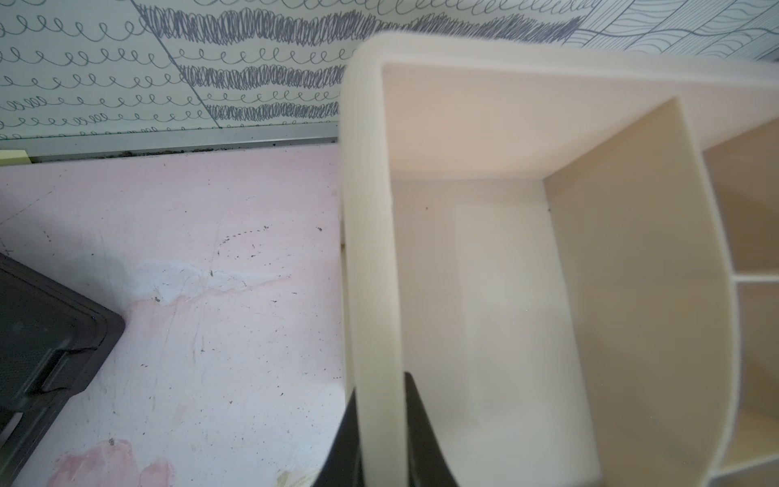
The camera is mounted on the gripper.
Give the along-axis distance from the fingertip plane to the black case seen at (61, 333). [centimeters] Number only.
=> 10.1
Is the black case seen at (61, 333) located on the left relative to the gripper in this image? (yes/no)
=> Yes
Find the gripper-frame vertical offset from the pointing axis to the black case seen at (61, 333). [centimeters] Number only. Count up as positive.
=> -7.7
